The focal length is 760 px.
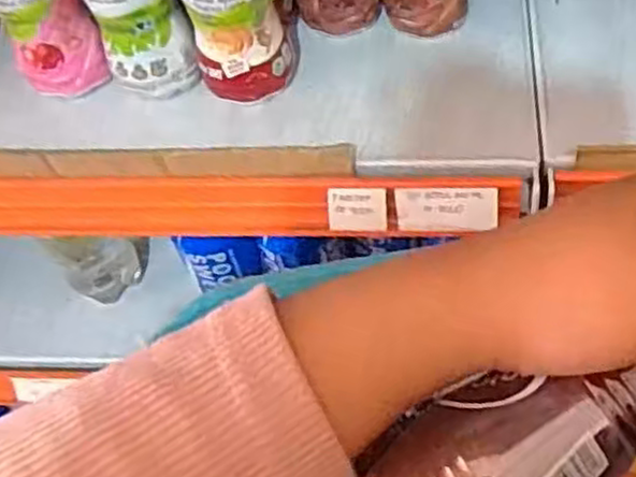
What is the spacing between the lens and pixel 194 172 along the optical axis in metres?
0.418

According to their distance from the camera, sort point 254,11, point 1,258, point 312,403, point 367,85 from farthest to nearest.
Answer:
point 1,258
point 367,85
point 254,11
point 312,403

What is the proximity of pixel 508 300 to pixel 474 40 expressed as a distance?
26.6 cm

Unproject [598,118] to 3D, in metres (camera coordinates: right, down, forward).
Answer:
(0.153, -0.065, 0.395)

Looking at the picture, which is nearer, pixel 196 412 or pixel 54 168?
pixel 196 412

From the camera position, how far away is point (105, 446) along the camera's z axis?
0.726 ft

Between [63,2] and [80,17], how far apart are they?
0.042ft

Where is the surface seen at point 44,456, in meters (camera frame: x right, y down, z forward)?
(-0.074, 0.059, 0.225)

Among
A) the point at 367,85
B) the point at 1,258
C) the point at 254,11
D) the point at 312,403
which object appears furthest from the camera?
the point at 1,258

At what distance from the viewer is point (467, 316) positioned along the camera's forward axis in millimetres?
223

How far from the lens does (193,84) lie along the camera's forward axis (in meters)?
0.446

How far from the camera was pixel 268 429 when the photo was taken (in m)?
0.218

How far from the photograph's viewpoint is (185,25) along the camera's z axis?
0.419 m

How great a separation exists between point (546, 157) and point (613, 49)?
0.302 feet

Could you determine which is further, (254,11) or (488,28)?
(488,28)

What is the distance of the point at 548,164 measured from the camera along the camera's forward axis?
15.17 inches

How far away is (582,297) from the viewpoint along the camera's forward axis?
21.3 centimetres

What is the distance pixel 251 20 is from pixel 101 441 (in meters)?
0.242

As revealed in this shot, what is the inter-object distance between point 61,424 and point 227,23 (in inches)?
8.97

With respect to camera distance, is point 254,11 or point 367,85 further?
point 367,85

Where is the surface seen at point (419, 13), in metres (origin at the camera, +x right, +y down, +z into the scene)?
(0.060, -0.133, 0.434)

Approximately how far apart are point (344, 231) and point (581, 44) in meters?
0.179

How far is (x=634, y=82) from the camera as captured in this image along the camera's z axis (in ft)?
1.326
